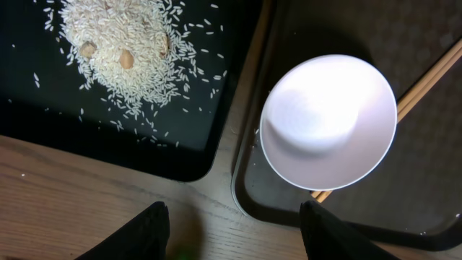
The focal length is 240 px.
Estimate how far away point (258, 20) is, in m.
0.219
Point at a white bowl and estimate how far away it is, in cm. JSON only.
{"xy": [328, 120], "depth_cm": 24.0}
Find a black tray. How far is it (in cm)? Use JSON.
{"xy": [40, 121], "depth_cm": 23.5}
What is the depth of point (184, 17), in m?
0.216
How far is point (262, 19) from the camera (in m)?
0.219
